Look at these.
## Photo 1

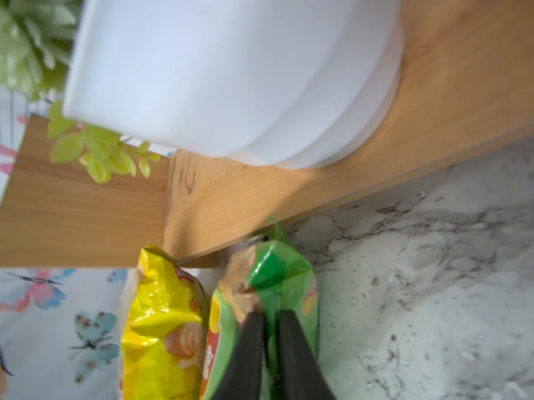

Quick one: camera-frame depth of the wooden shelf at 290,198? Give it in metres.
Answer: The distance between the lens and the wooden shelf at 290,198 is 0.151 m.
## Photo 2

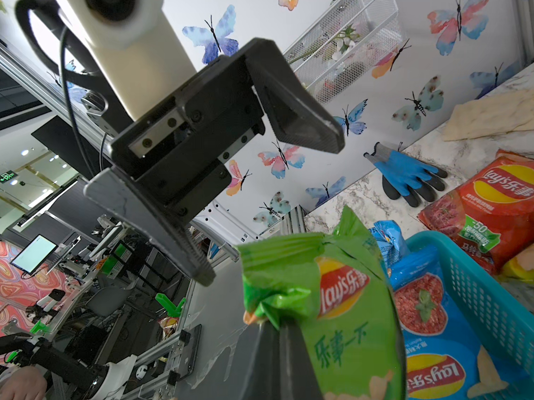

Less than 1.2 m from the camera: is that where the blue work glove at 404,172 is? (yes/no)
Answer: Yes
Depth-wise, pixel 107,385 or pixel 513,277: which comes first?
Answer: Measured from the camera, the closer of pixel 107,385 and pixel 513,277 is pixel 513,277.
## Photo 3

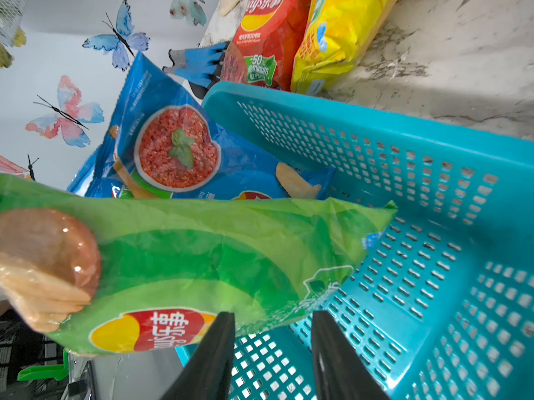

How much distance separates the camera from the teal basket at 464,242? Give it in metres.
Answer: Judging by eye, the teal basket at 464,242 is 0.189 m from the camera.
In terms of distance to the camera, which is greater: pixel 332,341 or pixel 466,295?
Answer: Depth comparison of pixel 332,341 and pixel 466,295: the farther is pixel 466,295.
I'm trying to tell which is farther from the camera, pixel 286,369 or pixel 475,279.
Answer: In terms of distance to the camera, between pixel 286,369 and pixel 475,279 the larger belongs to pixel 286,369.
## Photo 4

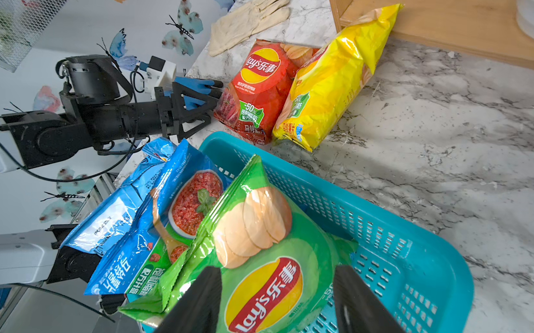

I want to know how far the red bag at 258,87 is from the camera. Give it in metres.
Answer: From the viewpoint of this photo, the red bag at 258,87 is 0.379 m away.
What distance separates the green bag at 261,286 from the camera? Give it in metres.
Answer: The green bag at 261,286 appears at a camera distance of 0.175 m.
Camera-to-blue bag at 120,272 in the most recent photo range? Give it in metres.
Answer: The distance from the camera to the blue bag at 120,272 in the most recent photo comes out to 0.208 m.
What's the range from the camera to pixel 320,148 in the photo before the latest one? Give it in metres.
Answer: From the lens, pixel 320,148 in the photo before the latest one is about 0.233 m away.
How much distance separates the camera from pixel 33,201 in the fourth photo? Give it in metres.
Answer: Measured from the camera, pixel 33,201 in the fourth photo is 0.566 m away.
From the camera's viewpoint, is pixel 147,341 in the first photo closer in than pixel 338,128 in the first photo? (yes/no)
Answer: No
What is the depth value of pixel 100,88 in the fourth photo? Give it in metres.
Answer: The picture puts pixel 100,88 in the fourth photo at a depth of 0.311 m.
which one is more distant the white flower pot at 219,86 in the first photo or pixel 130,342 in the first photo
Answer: For the white flower pot at 219,86 in the first photo versus pixel 130,342 in the first photo, the deeper object is pixel 130,342 in the first photo.
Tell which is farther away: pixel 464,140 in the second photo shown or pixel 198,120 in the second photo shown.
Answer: Of pixel 464,140 in the second photo shown and pixel 198,120 in the second photo shown, the one sitting further away is pixel 464,140 in the second photo shown.
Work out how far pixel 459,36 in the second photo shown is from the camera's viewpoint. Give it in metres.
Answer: The distance from the camera to pixel 459,36 in the second photo shown is 0.594 m.
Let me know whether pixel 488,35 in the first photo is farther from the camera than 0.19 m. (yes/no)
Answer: No
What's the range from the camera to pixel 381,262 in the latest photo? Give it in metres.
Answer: From the lens, pixel 381,262 in the latest photo is about 0.284 m away.
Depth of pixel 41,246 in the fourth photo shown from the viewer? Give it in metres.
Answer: From where the picture was taken, pixel 41,246 in the fourth photo shown is about 0.337 m away.
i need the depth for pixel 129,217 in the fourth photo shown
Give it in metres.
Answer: Looking through the camera, pixel 129,217 in the fourth photo shown is about 0.255 m away.
